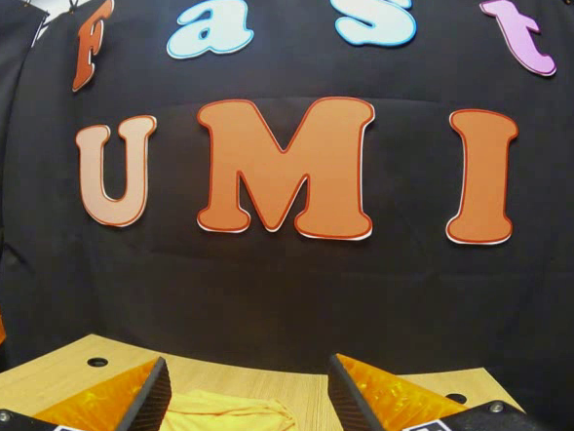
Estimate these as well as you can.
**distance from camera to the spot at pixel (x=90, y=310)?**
77 centimetres.

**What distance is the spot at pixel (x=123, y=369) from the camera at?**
59 centimetres.

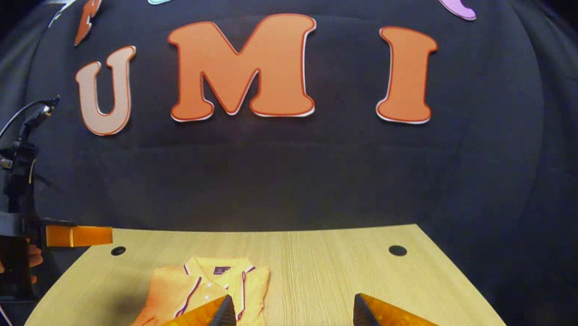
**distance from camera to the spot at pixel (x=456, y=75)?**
52 centimetres.

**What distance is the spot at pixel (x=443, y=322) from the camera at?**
28 centimetres.

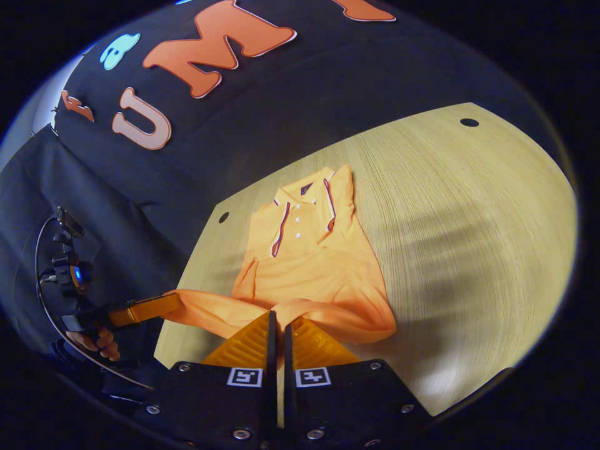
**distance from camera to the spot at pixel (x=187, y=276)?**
55 centimetres.

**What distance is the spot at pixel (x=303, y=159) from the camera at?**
64 centimetres.

